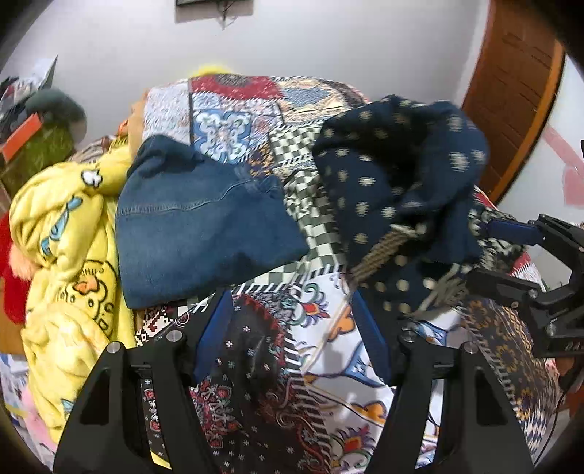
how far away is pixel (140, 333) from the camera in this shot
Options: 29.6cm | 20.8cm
20.8cm
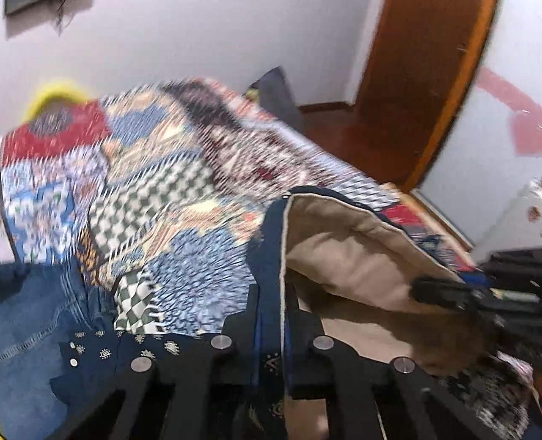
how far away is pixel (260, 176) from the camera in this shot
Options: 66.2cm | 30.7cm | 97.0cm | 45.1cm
45.1cm
